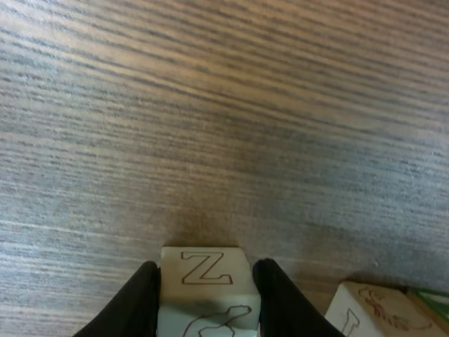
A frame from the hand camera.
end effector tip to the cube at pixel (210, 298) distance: 1cm
